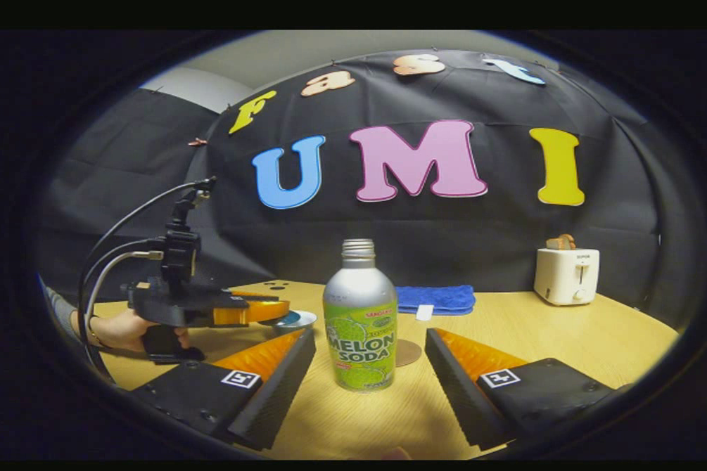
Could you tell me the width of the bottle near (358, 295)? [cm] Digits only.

6

